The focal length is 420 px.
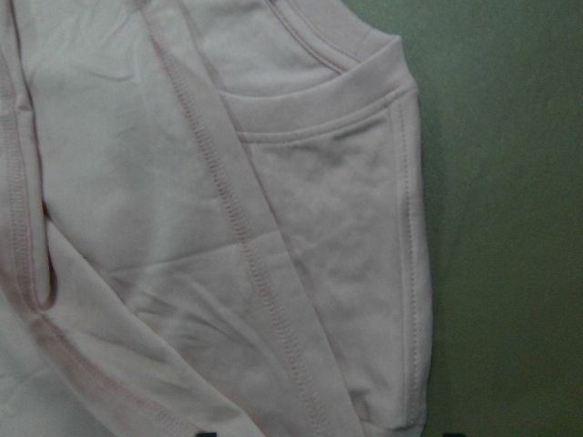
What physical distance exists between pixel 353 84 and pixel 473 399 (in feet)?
0.434

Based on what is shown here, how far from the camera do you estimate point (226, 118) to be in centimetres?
18.8

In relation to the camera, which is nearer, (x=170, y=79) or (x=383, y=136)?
(x=383, y=136)

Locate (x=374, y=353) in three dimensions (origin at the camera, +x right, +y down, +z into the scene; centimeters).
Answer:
(3.3, 5.4, 16.8)

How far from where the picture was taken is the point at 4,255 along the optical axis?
8.05 inches

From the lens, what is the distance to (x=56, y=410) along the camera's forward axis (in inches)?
7.92

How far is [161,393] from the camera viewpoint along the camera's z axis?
7.43 inches

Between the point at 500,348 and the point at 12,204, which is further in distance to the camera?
the point at 12,204

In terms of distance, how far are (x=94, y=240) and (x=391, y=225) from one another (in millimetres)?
139

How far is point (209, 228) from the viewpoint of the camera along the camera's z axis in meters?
0.188

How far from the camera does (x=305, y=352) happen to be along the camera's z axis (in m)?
0.175

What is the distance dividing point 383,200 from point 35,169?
0.559 ft

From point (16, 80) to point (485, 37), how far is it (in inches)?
8.82

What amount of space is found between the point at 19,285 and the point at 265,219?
0.417 ft

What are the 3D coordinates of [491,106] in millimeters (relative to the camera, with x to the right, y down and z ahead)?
(77, -43, 163)

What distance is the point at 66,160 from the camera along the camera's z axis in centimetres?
20.9

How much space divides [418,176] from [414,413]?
3.65 inches

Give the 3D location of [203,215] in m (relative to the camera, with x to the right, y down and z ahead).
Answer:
(-0.040, -0.001, 0.189)

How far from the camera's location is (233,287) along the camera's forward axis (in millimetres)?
184

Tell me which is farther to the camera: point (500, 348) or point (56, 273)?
point (56, 273)

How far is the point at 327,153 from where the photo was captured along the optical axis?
0.177 meters
